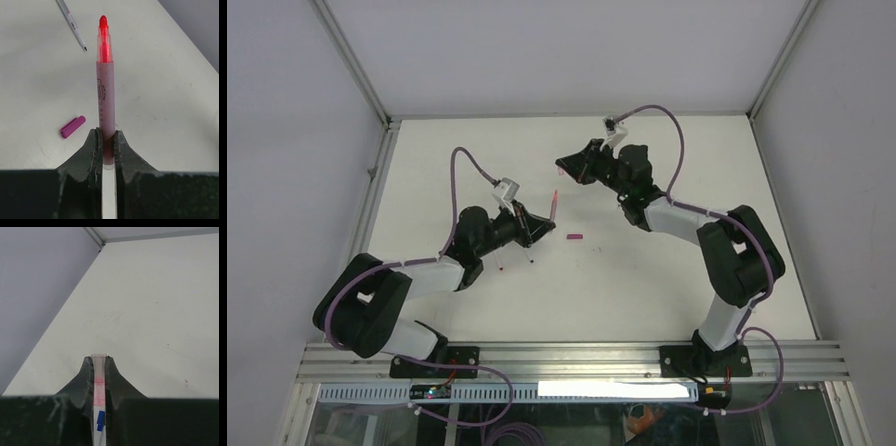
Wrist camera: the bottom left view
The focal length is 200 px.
Relative to the camera, pixel (61,358) sits at a depth of 20 inches.
The distance between the lens and the small translucent pink pen cap at pixel (98,368) is 5 inches.
Of pixel (9,433) and pixel (91,282), the more remote from the camera is pixel (91,282).
Between pixel (20,274) and pixel (150,276), the more distant from the lens is pixel (20,274).
The z-distance from the camera to pixel (110,242) is 26 inches.
